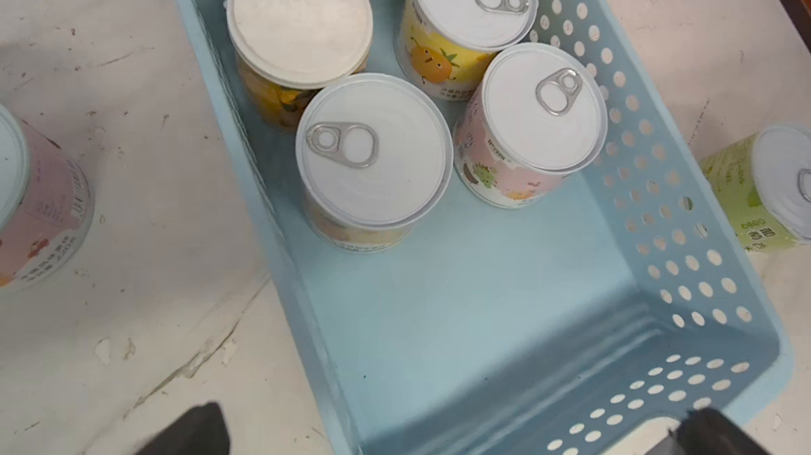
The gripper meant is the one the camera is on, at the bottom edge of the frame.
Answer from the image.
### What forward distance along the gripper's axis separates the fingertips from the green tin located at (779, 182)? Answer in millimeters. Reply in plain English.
To be level with the green tin, the gripper must still advance 199 millimeters.

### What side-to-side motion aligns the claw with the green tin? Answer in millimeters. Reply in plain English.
Measured left/right from the fingertips, the green tin sits 203 millimeters right.

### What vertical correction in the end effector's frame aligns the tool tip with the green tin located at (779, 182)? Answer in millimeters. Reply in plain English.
The TCP, moving up or down in gripper coordinates to center on the green tin located at (779, 182), needs to go 54 millimeters down.

